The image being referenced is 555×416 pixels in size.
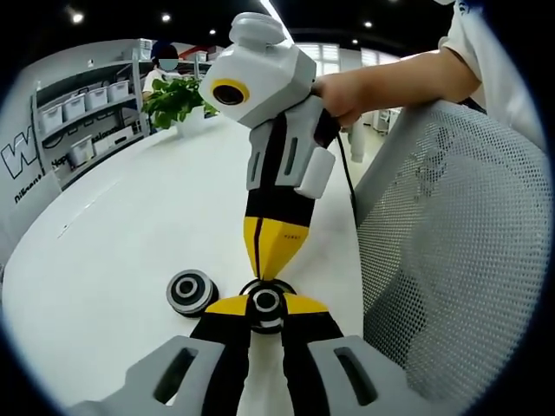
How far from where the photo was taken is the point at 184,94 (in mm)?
559

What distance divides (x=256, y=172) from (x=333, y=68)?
612.0 centimetres

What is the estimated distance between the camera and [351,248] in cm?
18.3

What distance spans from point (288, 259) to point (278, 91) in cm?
11.4

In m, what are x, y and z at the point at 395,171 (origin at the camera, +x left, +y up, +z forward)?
(-0.152, 0.050, 0.187)

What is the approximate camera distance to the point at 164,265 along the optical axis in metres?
0.170

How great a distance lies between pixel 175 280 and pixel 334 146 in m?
0.473

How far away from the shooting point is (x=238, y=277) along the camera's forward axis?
162 mm

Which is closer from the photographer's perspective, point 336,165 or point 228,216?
point 228,216

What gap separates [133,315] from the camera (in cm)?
11.7

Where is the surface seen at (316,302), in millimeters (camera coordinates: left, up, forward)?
(-25, -53, 94)

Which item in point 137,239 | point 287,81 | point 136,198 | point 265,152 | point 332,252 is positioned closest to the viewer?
point 287,81

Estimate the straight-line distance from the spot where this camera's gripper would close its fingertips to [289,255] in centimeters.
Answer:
3.1

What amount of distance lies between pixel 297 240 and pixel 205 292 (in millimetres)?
85

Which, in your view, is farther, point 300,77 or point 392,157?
point 392,157

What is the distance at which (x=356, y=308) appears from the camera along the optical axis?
5.04 inches

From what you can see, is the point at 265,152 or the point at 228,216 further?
the point at 228,216

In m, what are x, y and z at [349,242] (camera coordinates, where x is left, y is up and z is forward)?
(-0.084, -0.034, 0.189)

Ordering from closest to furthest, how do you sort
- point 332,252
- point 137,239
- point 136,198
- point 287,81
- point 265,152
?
point 287,81 → point 265,152 → point 332,252 → point 137,239 → point 136,198

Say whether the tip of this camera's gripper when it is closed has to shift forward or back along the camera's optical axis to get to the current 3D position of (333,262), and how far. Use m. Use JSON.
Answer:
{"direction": "forward", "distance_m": 0.055}

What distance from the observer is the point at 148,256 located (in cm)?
17.9

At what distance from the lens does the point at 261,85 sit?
97 mm

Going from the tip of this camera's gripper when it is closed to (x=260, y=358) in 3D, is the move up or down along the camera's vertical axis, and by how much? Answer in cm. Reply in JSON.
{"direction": "down", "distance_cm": 4.8}

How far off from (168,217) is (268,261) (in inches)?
7.66

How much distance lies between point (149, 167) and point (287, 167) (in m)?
0.495

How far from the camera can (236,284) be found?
0.155 meters

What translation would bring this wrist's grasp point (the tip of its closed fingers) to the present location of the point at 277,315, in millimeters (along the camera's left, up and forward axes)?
(1, -15, 0)
